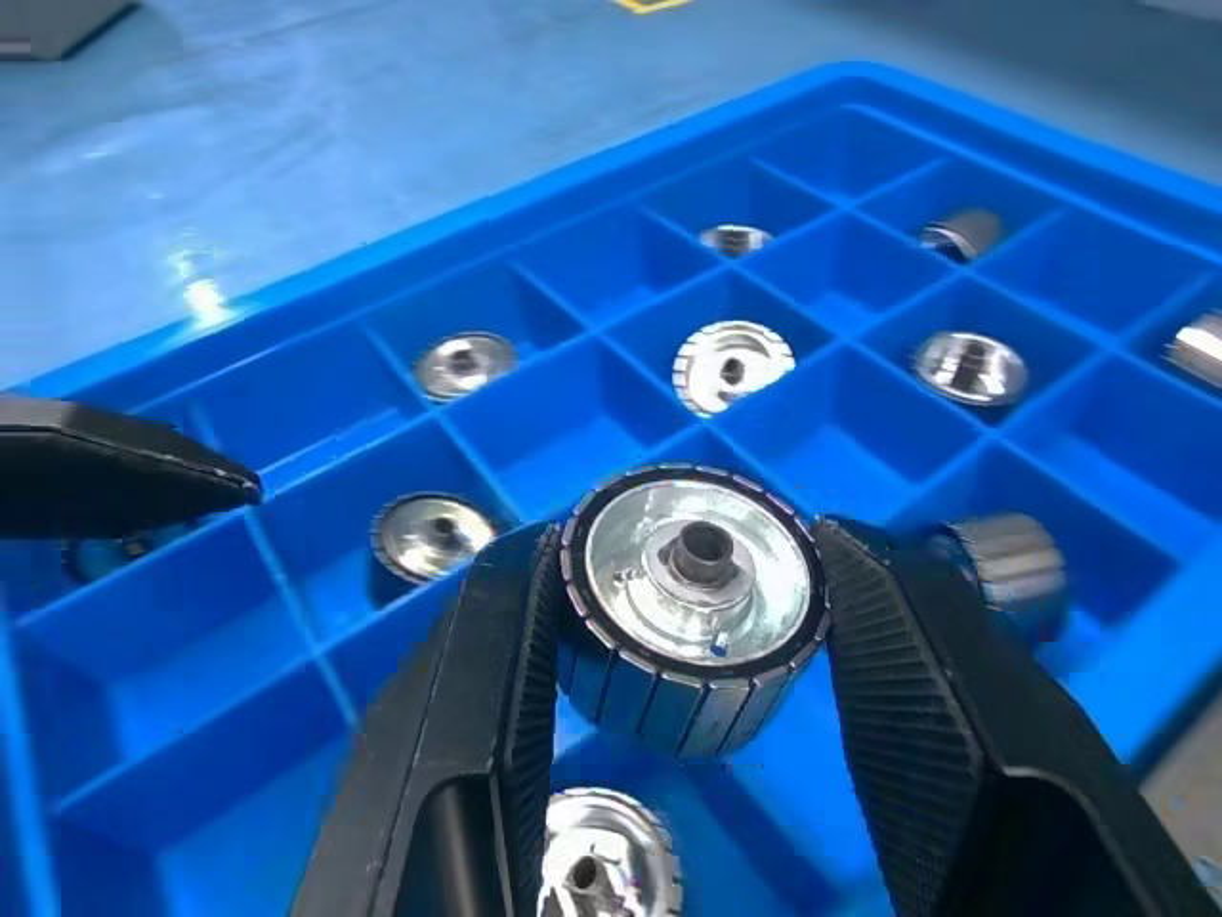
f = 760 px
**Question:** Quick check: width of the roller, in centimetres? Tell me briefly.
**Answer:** Somewhere near 3.1 centimetres.

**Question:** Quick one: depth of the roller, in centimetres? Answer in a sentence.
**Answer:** I'd estimate 8.9 centimetres.

